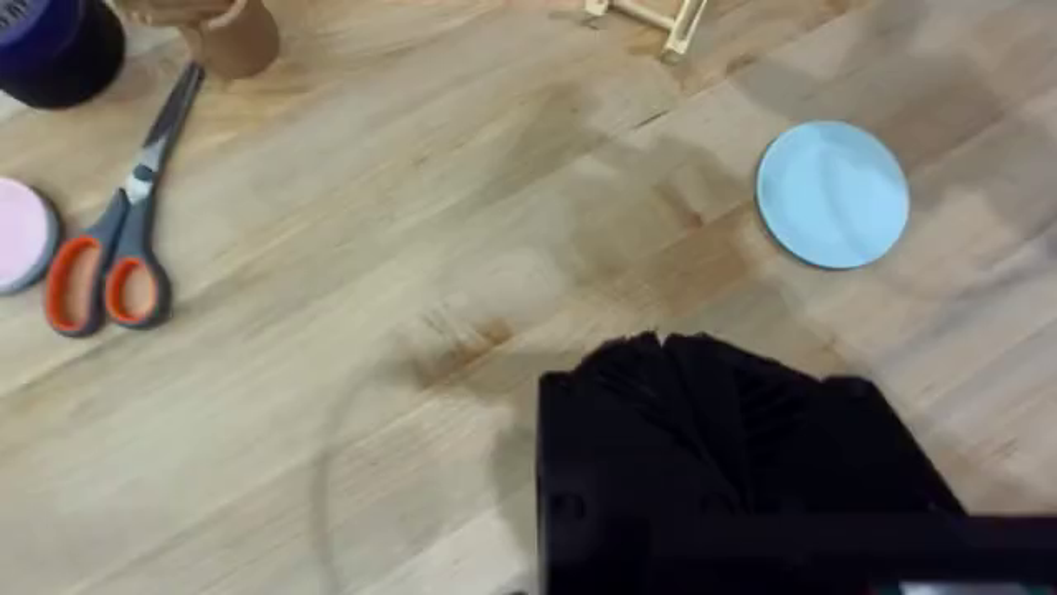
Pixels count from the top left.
[request] Does the sky-blue plate at (834, 192) measure wider than 5 cm across?
[reply] yes
[request] Camera distance of the sky-blue plate at (834, 192)?
[reply] 45.0 cm, roughly.
